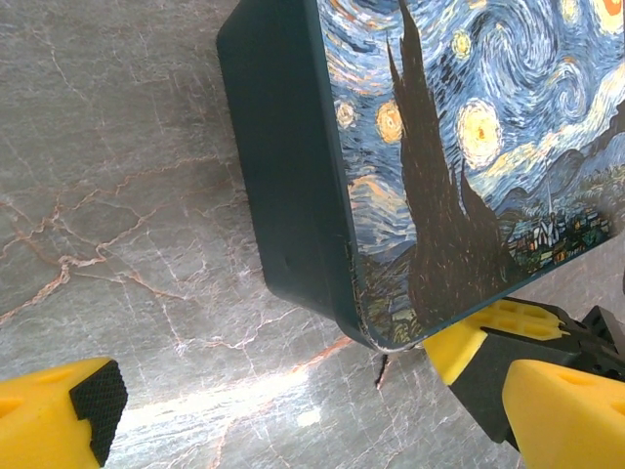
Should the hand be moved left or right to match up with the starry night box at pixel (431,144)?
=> right
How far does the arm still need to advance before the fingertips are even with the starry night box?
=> 5 cm
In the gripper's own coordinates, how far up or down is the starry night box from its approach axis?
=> up 5 cm
